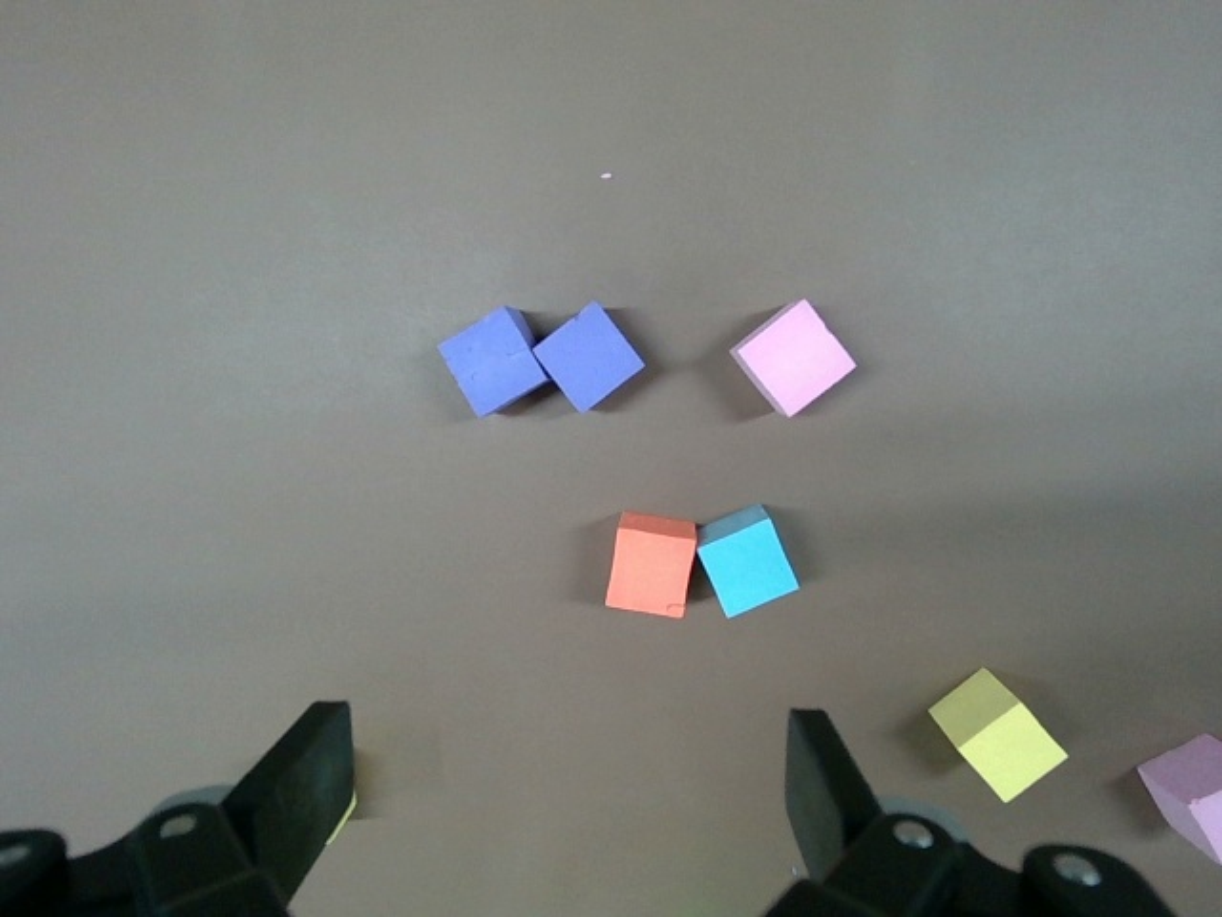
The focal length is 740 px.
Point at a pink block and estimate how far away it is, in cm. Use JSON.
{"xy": [791, 354], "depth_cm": 53.0}
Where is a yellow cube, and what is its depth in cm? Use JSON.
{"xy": [982, 717], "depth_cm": 57.0}
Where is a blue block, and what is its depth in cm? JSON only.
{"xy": [739, 549], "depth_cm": 54.9}
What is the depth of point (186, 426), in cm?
61.8
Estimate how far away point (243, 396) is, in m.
0.613
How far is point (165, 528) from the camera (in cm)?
63.2
